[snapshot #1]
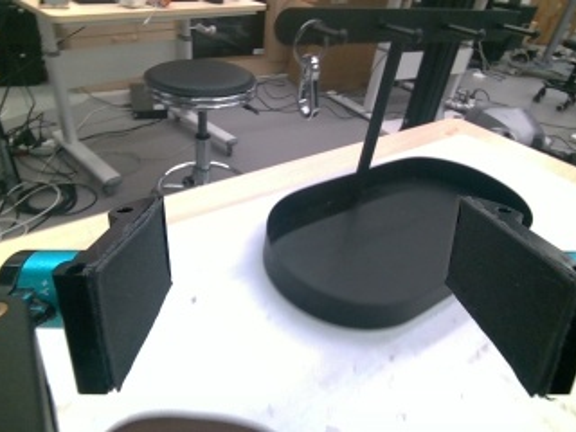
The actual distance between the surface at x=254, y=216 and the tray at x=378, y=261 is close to 12.7 cm.
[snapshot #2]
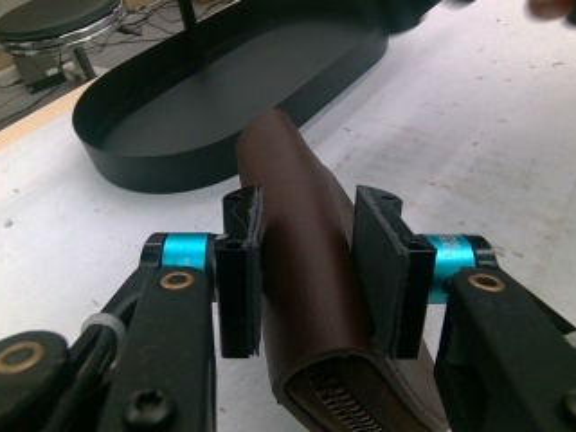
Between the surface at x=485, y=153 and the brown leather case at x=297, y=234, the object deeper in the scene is the surface at x=485, y=153.
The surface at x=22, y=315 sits 19.3 cm from the camera.
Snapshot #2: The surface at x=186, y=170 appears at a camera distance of 23.3 cm.
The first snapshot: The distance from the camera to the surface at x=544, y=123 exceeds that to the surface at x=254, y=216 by 229.5 cm.
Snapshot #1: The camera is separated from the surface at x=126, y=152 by 169.5 cm.
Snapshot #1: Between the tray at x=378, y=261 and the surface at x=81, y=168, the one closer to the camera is the tray at x=378, y=261.
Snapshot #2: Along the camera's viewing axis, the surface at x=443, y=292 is 7.2 cm out.
